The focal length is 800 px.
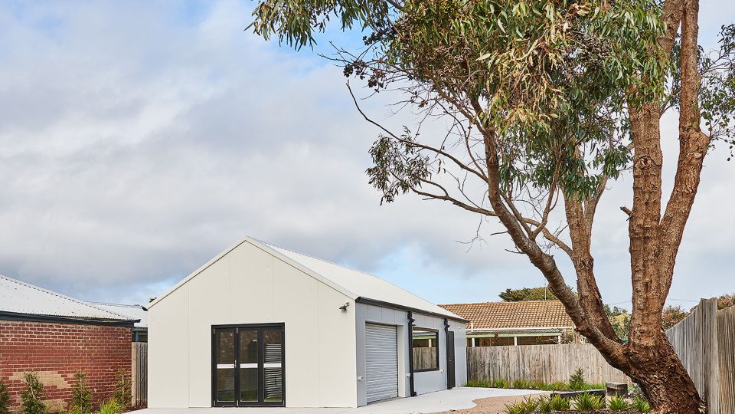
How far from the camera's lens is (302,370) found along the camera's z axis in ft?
61.2

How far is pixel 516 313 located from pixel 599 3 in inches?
1122

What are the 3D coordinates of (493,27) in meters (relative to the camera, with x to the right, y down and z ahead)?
(1.53, -2.17, 9.70)

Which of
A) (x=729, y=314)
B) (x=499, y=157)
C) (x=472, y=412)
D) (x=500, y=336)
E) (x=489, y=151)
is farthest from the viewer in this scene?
(x=500, y=336)

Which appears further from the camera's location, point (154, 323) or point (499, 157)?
point (154, 323)

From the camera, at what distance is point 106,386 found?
799 inches

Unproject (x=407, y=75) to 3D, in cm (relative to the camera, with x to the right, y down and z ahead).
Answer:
(57, -185, 1123)

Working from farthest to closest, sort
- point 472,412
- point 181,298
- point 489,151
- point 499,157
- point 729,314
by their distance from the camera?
1. point 181,298
2. point 472,412
3. point 499,157
4. point 489,151
5. point 729,314

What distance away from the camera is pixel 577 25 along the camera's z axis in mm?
9742

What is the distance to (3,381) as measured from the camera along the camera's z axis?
17.1 meters

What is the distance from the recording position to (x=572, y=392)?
1630cm

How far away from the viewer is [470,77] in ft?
33.7

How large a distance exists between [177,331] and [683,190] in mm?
13437

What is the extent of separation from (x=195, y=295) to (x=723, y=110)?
1272 cm

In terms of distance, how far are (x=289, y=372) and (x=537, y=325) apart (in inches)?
727

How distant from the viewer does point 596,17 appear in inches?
369

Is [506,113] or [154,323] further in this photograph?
[154,323]

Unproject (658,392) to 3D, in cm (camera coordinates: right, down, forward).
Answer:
(383, 245, 1052)

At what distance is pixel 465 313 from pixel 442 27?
28.9m

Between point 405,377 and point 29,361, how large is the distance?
9327 mm

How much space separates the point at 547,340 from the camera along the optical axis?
37.8m

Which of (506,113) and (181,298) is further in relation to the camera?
(181,298)

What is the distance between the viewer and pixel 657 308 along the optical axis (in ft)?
34.3
